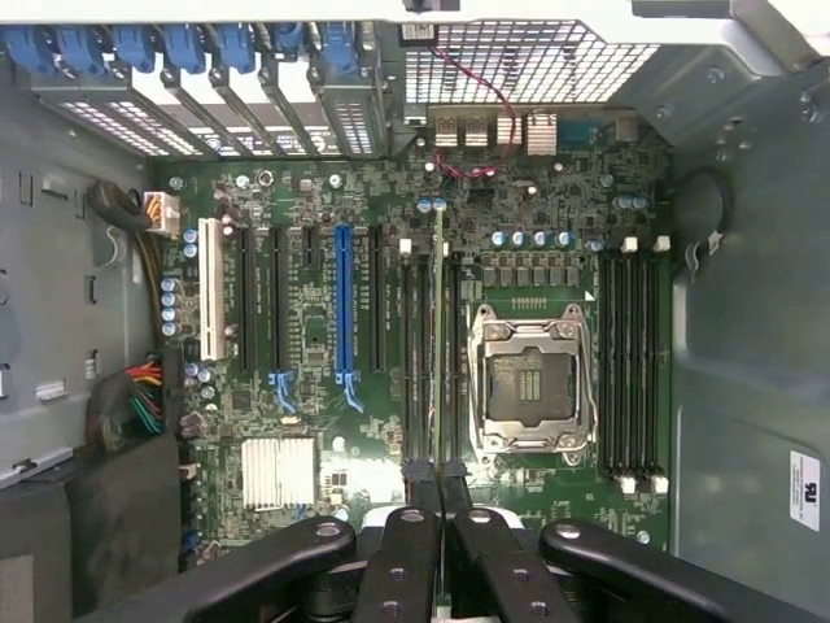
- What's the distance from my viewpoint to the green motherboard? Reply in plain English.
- Roughly 31.3 centimeters from the viewpoint.
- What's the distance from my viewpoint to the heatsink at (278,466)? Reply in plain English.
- Roughly 31.5 centimeters from the viewpoint.
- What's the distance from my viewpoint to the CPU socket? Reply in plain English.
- Roughly 31.9 centimeters from the viewpoint.
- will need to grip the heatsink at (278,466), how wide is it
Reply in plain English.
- Close to 4.4 centimeters.
